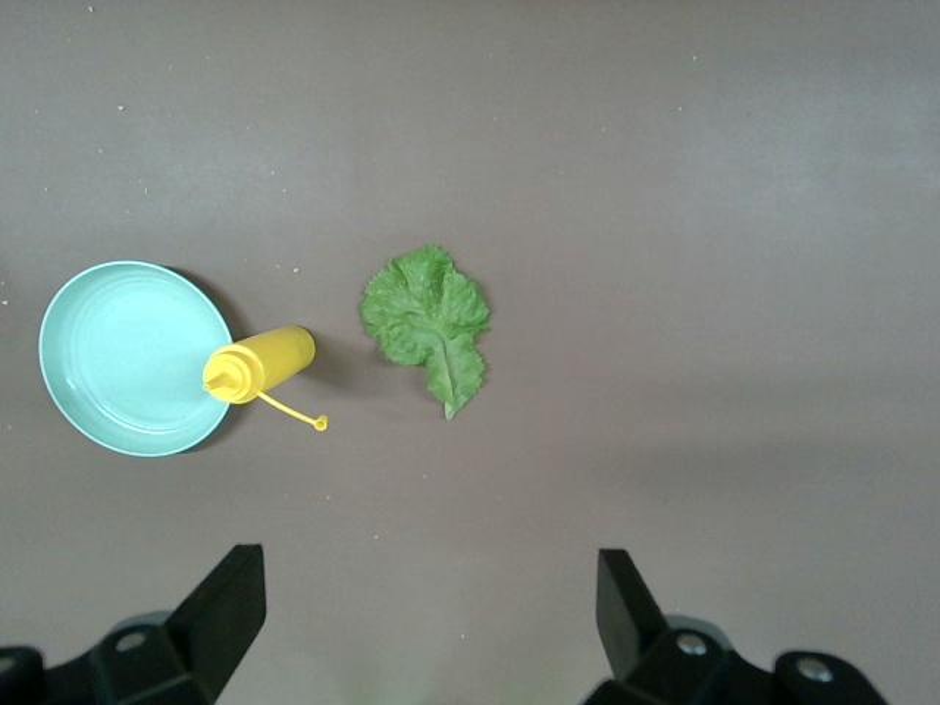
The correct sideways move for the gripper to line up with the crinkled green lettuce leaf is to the left.
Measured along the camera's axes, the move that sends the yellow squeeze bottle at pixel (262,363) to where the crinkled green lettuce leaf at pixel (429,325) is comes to 12.2 centimetres right, 3.6 centimetres up and 11.4 centimetres forward.
